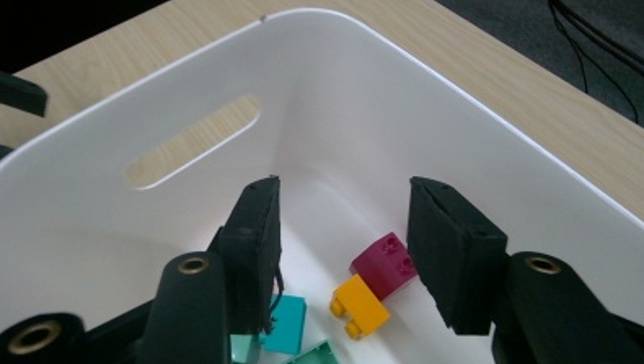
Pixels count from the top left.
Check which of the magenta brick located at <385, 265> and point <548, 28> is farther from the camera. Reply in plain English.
I think point <548, 28>.
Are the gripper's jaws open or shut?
Open
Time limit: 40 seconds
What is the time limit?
40 seconds
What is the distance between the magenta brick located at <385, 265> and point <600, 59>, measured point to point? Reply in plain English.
About 1464 mm.
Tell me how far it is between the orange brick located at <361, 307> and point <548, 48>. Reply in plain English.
Around 1436 mm, point to point.
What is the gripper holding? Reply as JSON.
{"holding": null}
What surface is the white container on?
It is on a light wood-grain surface.
